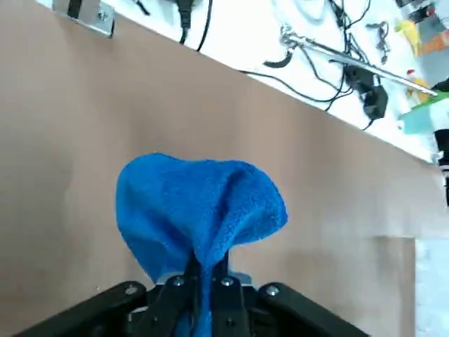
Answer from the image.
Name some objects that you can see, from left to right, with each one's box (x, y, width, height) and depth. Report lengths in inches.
black power adapter: [344, 65, 44, 56], 31.5 in
black cable: [349, 33, 21, 31], 30.8 in

